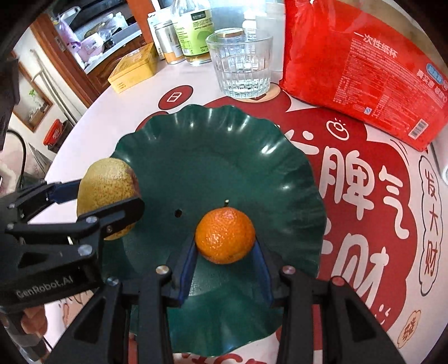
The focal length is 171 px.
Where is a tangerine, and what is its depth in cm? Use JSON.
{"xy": [225, 235], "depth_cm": 9.8}
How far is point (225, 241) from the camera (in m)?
0.098
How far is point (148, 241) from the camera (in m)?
0.144
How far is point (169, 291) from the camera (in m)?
0.067
